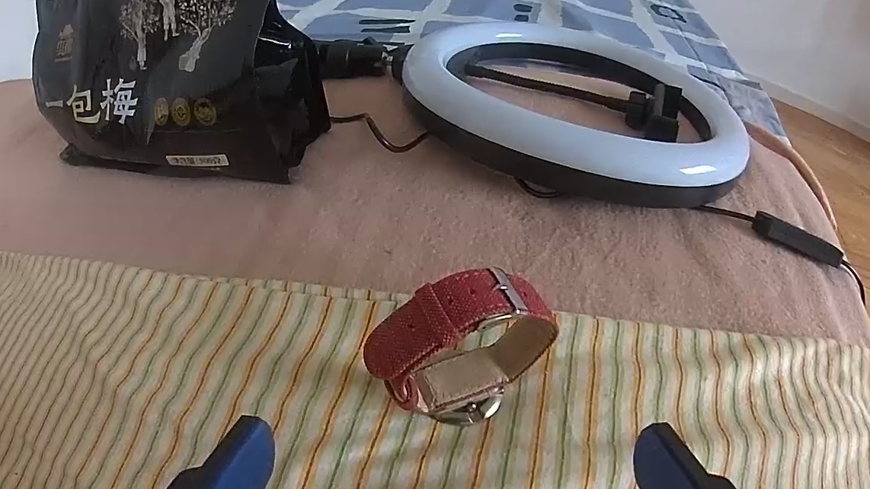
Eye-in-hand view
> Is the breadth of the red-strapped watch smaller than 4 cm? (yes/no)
No
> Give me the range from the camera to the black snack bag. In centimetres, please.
~20.7 cm
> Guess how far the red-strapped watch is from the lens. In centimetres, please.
~13.4 cm
